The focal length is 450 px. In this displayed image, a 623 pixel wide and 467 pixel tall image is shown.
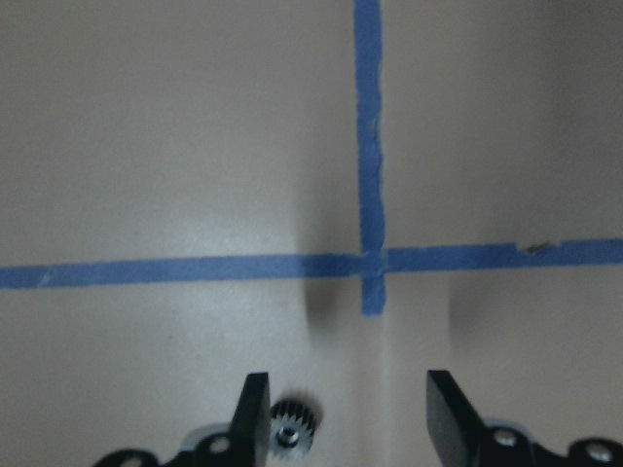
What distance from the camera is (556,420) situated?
0.187 metres

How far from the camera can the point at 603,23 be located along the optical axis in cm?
15.6

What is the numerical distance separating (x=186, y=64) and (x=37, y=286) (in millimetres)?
116

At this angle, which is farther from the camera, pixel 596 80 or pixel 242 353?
pixel 242 353

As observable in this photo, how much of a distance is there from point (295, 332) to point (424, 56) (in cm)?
11.9

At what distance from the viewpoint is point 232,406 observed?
0.199 metres

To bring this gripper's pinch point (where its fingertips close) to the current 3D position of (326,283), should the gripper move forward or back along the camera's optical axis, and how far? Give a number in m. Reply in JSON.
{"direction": "forward", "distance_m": 0.024}

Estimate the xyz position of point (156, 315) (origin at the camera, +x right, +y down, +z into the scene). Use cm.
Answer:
(-6.7, 3.5, 19.4)

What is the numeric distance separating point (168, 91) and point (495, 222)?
135mm

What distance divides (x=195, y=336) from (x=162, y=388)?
0.030m

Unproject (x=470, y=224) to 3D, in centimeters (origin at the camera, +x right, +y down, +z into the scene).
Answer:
(6.0, -0.4, 17.4)

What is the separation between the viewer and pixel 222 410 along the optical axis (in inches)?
7.88

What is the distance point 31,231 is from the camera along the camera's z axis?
0.192 m

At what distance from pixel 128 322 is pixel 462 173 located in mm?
152

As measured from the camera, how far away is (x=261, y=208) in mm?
181

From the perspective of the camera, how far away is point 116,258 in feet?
0.626

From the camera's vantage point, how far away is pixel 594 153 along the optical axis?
16.5 centimetres

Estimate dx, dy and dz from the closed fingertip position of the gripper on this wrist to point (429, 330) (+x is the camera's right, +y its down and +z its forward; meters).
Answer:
(0.035, -0.018, 0.024)

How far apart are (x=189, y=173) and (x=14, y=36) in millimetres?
87

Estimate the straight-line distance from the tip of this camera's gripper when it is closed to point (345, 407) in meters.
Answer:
0.038

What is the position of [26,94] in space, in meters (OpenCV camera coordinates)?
(-0.115, -0.056, 0.181)

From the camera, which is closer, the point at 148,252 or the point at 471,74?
the point at 471,74

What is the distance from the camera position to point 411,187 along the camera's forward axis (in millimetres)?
174

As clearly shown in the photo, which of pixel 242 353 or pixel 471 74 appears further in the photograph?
pixel 242 353

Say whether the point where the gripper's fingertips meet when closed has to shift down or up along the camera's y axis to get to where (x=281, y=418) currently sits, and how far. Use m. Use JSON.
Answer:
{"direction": "down", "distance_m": 0.021}
